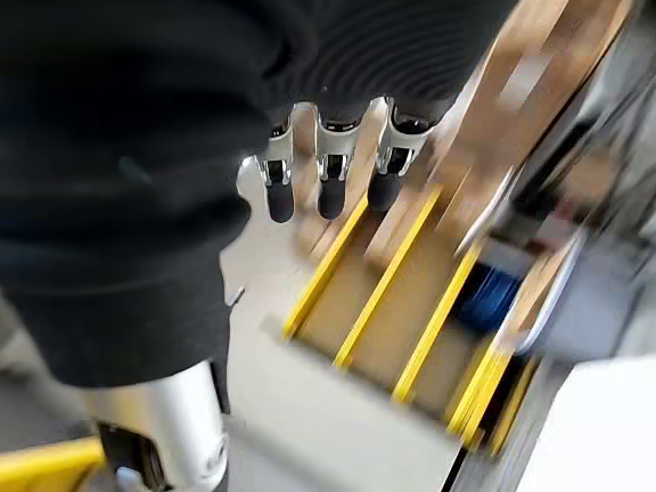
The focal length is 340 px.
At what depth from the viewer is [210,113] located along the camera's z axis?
4.9 cm

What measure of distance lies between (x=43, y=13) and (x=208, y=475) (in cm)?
10.3

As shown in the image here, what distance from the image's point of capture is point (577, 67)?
108.2 centimetres

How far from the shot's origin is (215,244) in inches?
2.44

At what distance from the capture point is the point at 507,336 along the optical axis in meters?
1.410

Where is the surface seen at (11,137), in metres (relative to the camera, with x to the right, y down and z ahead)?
(-0.037, -0.013, 0.039)

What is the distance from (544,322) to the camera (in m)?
1.226

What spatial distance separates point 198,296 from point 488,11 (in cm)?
6.8

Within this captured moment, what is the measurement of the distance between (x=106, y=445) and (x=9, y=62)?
0.079 meters

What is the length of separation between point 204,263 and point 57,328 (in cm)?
2.7

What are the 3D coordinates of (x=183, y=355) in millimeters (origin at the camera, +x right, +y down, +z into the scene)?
(-28, 21, 64)

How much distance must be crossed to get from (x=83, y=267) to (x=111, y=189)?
13 mm

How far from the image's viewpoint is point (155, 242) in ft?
0.179

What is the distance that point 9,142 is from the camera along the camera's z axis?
0.039 meters

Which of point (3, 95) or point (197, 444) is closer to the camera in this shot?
point (3, 95)

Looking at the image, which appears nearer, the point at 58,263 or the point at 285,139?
the point at 58,263

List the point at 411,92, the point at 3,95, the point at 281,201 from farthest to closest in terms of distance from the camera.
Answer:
the point at 281,201 → the point at 411,92 → the point at 3,95

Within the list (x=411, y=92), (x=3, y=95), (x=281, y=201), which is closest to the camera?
(x=3, y=95)

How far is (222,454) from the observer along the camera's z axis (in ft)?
0.300

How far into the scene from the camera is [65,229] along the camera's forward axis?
1.93 inches

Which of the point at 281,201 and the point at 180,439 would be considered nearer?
the point at 180,439

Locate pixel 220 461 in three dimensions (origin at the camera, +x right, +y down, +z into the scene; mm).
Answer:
(-31, 61, 92)
